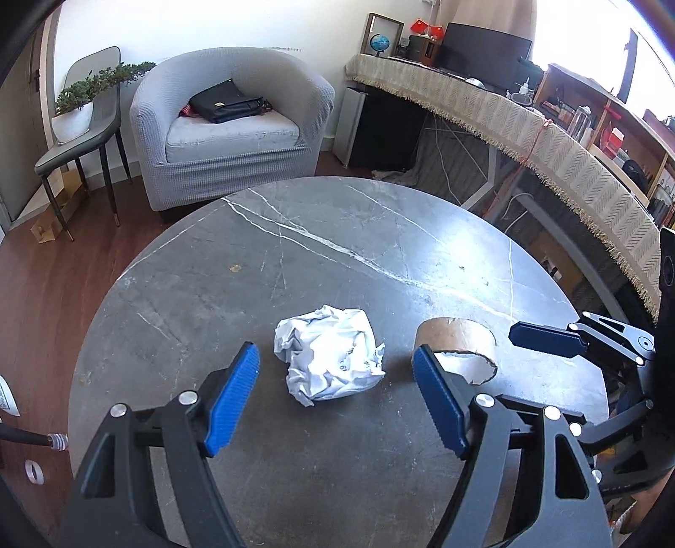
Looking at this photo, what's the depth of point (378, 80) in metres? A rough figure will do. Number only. 1.02
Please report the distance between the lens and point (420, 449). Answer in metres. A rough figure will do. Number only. 0.11
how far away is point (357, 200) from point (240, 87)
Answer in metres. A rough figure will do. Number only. 1.13
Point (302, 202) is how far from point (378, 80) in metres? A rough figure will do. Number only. 1.25
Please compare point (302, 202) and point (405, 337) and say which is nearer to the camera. point (405, 337)
